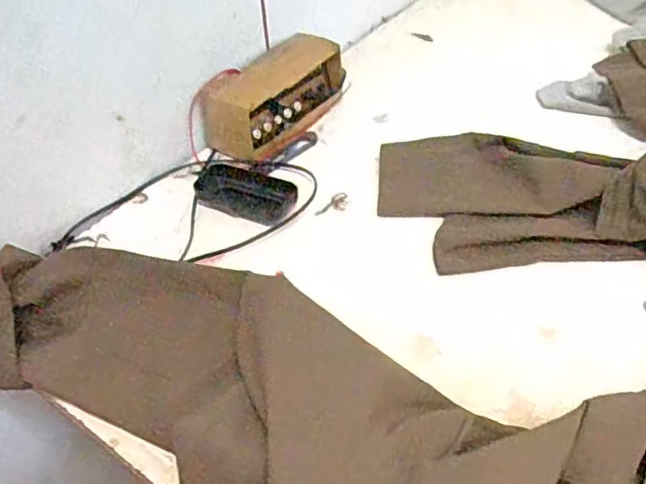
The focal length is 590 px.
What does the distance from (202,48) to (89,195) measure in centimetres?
20.0

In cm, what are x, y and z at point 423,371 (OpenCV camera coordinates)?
(7.9, 10.2, 46.5)

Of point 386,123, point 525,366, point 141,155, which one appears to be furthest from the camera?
point 386,123

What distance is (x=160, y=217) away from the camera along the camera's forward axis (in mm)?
612

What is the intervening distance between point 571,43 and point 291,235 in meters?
0.51

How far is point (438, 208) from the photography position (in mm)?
589

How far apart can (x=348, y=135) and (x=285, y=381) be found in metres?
0.37

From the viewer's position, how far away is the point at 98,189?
0.63 metres

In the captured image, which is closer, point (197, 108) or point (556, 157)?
point (556, 157)

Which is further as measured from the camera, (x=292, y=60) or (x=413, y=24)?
(x=413, y=24)

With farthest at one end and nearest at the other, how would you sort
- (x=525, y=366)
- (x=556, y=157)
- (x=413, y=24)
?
1. (x=413, y=24)
2. (x=556, y=157)
3. (x=525, y=366)

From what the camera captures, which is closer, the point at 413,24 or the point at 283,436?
the point at 283,436

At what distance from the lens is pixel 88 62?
548mm

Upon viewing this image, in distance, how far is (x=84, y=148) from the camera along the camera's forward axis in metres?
0.59

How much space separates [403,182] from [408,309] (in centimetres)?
15.8

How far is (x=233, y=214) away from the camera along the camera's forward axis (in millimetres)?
608

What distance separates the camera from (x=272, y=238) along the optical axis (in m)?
0.58

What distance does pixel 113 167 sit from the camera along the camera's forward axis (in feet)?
2.06

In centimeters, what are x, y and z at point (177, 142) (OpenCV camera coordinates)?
(-16.5, -11.3, 66.9)

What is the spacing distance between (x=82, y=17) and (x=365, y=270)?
0.34 m

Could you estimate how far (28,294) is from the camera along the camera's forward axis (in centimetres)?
49.2

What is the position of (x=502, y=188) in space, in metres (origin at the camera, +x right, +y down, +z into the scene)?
(0.177, -0.053, 0.584)

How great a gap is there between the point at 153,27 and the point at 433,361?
41.9 cm
